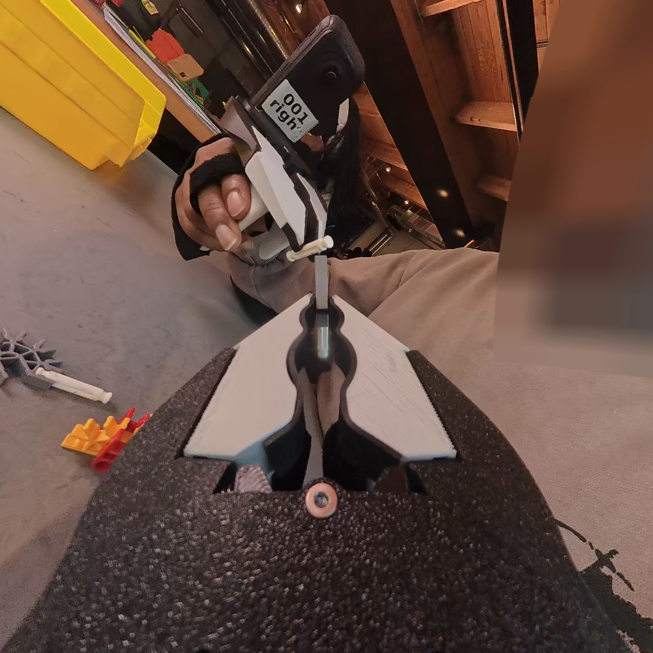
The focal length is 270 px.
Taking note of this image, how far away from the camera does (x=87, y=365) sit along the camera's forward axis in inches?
6.22

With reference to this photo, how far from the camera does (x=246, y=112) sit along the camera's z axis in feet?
0.642

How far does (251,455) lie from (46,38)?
40.3cm

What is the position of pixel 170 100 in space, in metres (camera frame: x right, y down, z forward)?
(-0.284, -0.411, 0.498)

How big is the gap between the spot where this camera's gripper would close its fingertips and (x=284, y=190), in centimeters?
6.8

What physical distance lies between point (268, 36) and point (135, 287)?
7005mm

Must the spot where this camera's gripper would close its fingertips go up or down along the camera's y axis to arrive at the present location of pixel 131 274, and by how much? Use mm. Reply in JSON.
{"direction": "up", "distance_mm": 32}

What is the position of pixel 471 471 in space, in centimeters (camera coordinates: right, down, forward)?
(3.2, 3.2, 6.1)

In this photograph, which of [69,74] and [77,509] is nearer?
[77,509]

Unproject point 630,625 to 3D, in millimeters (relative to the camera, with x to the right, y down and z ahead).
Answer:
(176, 173, 158)

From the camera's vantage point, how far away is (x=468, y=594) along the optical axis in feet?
0.135

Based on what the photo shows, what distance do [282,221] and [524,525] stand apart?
0.496ft

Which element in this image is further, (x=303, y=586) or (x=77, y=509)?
(x=77, y=509)

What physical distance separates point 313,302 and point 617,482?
0.811 feet

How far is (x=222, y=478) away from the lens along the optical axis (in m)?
0.059

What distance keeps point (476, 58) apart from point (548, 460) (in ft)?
15.073

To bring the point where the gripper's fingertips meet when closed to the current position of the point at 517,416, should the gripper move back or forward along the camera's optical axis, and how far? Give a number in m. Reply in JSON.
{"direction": "forward", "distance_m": 0.086}

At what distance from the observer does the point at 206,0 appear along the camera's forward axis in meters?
4.473

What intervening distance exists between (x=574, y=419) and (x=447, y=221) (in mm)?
5483

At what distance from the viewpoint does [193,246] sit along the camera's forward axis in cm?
25.2

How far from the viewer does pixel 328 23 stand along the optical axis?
0.185 meters

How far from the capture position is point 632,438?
199mm

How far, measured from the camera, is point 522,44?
228.0 centimetres

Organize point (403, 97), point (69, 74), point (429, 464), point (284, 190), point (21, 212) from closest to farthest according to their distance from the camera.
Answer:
point (429, 464), point (284, 190), point (21, 212), point (69, 74), point (403, 97)

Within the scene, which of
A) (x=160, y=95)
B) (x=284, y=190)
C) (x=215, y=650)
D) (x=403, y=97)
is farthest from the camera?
(x=403, y=97)

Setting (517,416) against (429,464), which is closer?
(429,464)

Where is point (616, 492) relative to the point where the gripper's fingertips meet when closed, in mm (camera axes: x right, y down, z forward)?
(199, 129, 35)
